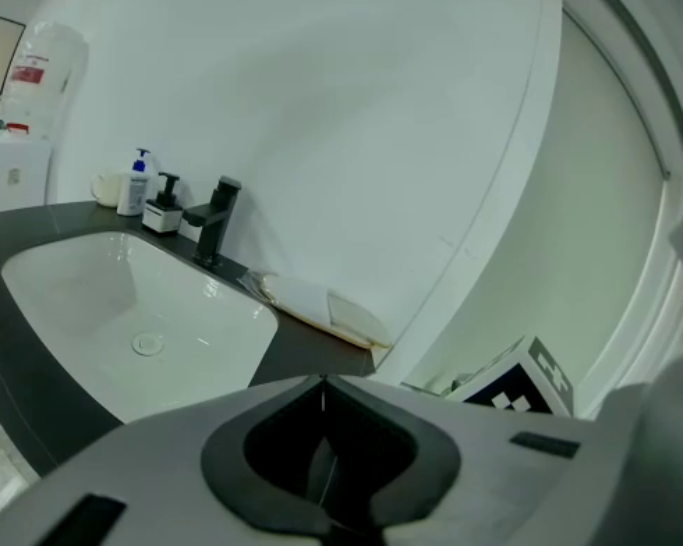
Find the real distance, not the image one, between the surface at (258, 268) and the black tap at (216, 219). Answer in a sentence. Measured in 3D, the distance from the surface at (258, 268) to the black tap at (216, 219) is 17.2 cm.
I want to know how far the surface at (181, 272) is from the surface at (492, 328). Answer in a sentence. The surface at (181, 272) and the surface at (492, 328) sit about 104.1 cm from each other.
How far back from the lens is the black tap at (216, 219)? Tell me briefly. The black tap at (216, 219) sits 33.8 cm from the camera.
How far do you reckon the surface at (448, 114) is from the surface at (339, 350)? Answer in a sentence. A straight line from the surface at (448, 114) to the surface at (339, 350) would be 55.9 cm long.
